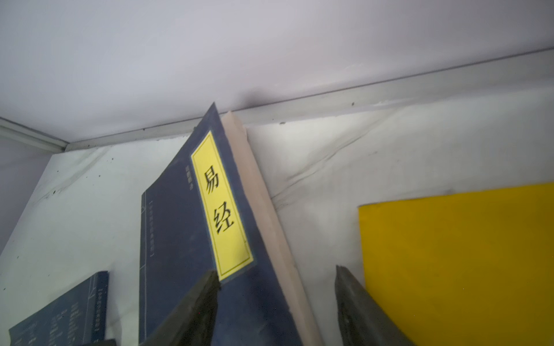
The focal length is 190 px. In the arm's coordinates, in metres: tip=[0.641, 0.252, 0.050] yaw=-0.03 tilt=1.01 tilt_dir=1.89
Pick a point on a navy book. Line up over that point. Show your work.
Navy book: at (70, 322)
Spot straight below the gripper: (275, 278)
Offset right in the image ≈ -0.222 m
Offset up in the image ≈ -0.036 m
Image right, in the arm's axes = (cos(yaw), sin(yaw)) = (cos(-0.03), sin(-0.03)) = (1.000, -0.030)
Image up, in the arm's axes = (-sin(yaw), cos(yaw)) = (0.030, 1.000)
Move = offset right × image right + offset up × image up = -0.222 × (1.000, -0.030) + (-0.036) × (0.030, 1.000) = (-0.223, -0.029) m
New position = tip + move = (0.641, 0.252) + (-0.223, -0.029) = (0.418, 0.223) m
Distance to move = √((-0.223)² + (-0.029)²) = 0.225 m
Lined up before the move (within 0.02 m)? 0.225 ≥ 0.02, so no
